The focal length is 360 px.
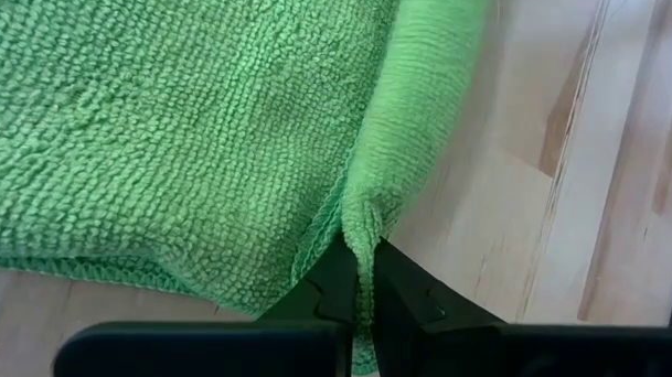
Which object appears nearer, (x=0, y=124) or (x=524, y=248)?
(x=0, y=124)

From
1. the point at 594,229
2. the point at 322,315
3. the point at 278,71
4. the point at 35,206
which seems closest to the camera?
the point at 322,315

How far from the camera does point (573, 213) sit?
0.146 meters

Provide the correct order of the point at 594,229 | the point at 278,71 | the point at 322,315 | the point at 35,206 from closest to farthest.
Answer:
the point at 322,315 < the point at 35,206 < the point at 278,71 < the point at 594,229

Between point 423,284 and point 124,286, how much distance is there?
0.267 ft

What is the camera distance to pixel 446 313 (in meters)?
0.061

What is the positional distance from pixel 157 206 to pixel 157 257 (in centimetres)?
1.4

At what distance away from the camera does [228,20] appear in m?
0.107

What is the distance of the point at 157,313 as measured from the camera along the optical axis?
0.332ft

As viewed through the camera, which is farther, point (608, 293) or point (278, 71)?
point (608, 293)

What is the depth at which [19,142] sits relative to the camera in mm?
84

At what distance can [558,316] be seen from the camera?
0.145 metres

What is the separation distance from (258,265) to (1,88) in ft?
0.251

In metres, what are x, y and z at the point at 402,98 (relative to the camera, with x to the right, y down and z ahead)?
(0.020, -0.027, 0.109)

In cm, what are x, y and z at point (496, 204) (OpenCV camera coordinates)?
(5.7, 0.6, 12.8)

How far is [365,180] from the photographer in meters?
0.104

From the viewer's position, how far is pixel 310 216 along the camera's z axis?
0.112m

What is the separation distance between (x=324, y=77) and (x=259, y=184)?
42mm

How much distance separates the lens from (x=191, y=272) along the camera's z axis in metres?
0.096

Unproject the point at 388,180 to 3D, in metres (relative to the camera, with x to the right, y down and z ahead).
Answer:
(0.015, -0.002, 0.104)

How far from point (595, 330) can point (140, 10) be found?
0.120 meters

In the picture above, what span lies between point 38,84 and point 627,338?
0.405 feet
